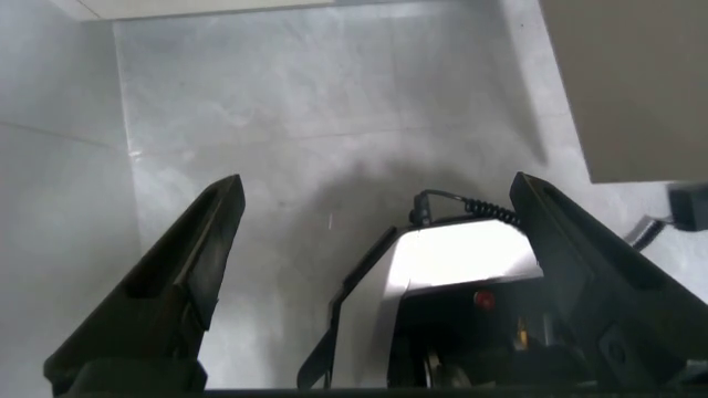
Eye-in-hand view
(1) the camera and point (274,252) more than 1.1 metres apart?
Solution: No.
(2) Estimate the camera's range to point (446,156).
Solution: Roughly 0.765 metres.
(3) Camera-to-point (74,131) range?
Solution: Roughly 0.542 metres.
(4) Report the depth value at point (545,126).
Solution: Roughly 0.783 metres.
